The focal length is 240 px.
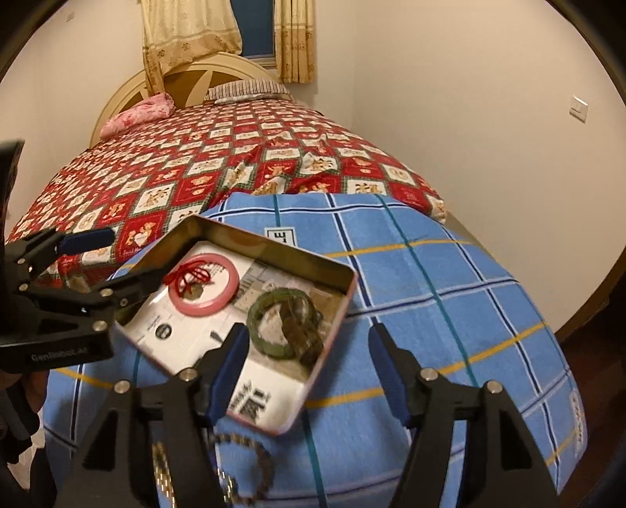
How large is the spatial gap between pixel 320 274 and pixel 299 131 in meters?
0.63

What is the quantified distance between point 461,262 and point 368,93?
2.04 meters

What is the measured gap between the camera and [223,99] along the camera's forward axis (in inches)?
51.99

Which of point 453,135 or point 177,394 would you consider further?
point 453,135

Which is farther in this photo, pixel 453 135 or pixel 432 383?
pixel 453 135

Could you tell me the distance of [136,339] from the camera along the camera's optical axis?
7.25 inches

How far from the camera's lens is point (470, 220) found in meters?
1.09

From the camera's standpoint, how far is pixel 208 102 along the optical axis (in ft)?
5.04

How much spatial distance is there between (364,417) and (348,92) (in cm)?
249.9

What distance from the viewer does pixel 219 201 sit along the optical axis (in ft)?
1.20

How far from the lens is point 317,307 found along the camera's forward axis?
0.22 meters

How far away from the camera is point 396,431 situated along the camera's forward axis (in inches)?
5.60

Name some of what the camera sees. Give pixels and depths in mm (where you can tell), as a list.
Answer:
- bed (219,163): 453 mm
- beaded bracelet (251,464)
- knotted cord (188,275)
- tin (343,290)
- printed sheet (259,406): 157 mm
- cloth-covered counter (450,312): 210 mm

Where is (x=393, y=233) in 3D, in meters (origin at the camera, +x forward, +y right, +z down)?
(0.289, 0.113, -0.042)

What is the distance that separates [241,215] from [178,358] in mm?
190

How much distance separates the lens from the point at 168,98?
1339mm

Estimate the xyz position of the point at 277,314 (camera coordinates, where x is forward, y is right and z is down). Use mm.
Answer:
(218, -25, 45)

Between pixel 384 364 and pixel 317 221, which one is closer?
pixel 384 364
